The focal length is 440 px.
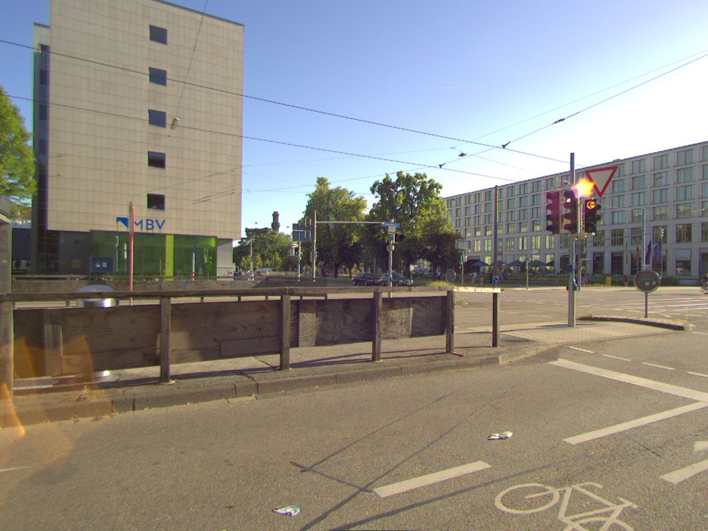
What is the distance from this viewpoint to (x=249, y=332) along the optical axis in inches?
222

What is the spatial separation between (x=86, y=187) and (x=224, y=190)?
10.2 metres

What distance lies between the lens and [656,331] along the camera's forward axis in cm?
1020

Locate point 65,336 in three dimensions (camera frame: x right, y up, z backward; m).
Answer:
(-3.02, -0.72, -4.72)

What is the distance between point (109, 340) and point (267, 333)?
174 cm

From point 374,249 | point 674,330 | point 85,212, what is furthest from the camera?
point 374,249

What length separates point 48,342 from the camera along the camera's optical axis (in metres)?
4.63

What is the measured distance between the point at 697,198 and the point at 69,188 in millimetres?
86831

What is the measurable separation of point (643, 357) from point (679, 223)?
8281 cm

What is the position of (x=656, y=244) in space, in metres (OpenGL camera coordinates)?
(50.16, 3.28, -70.13)

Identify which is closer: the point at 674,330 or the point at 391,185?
the point at 674,330

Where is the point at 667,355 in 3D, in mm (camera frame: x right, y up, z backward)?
(5550, -1536, -7450)

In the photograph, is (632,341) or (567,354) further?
(632,341)

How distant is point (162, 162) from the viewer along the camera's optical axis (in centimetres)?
3682

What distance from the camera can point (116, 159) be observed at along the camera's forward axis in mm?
35277

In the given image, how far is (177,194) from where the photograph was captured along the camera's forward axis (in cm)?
3731

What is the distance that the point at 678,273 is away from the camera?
72.4 m

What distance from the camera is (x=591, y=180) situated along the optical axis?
1074 centimetres

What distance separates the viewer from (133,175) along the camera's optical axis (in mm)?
35796

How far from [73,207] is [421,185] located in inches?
1806

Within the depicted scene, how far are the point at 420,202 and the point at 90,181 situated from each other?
4584cm

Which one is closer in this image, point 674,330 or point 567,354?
point 567,354

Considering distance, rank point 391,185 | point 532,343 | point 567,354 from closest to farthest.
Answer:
1. point 567,354
2. point 532,343
3. point 391,185
